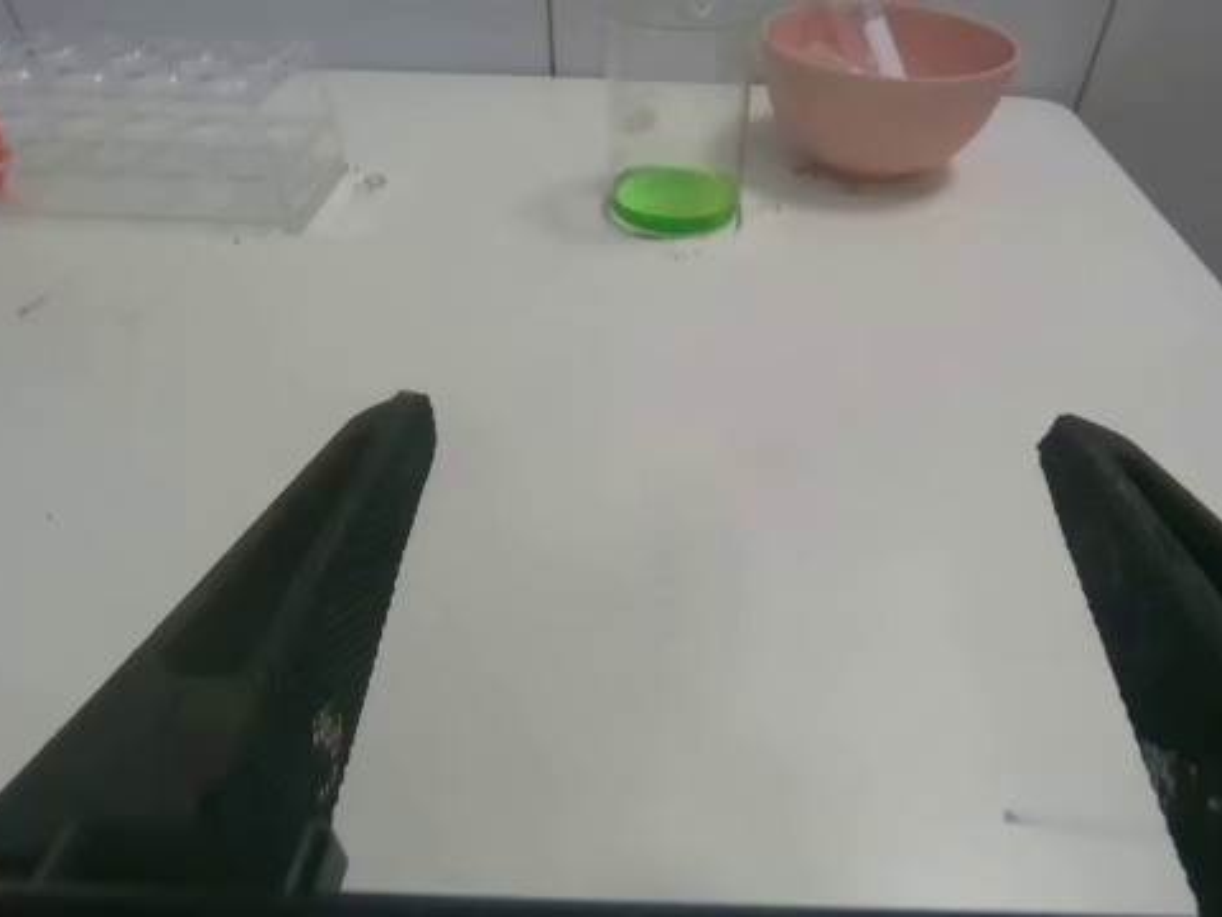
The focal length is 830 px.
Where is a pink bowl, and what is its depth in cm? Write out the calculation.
Pixel: (874, 126)
Opposite edges: (767, 85), (998, 97)
Span in pixels = √((998 - 767)² + (97 - 85)²) = 231 px
Real span ≈ 12.8 cm
Depth = focal length · real span / span in pixels = 830 · 12.8 / 231 = 46.0 cm
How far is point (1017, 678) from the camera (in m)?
0.253
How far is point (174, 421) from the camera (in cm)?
32.8
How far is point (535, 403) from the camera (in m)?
0.342
